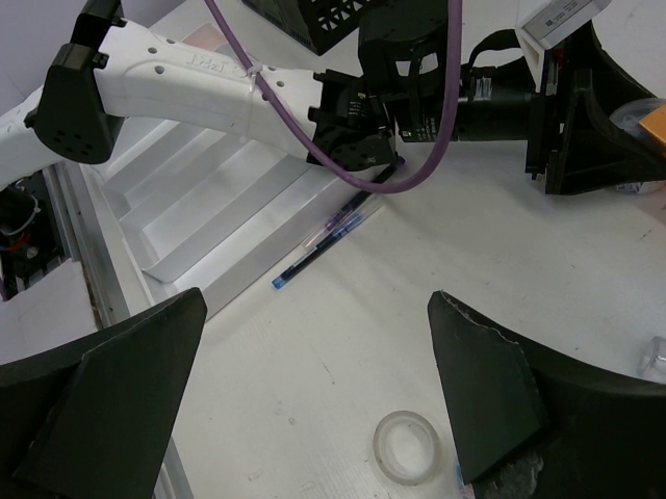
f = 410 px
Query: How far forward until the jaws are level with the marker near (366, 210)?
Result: I'd say 8.7 inches.
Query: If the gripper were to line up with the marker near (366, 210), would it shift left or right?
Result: Right, that's it.
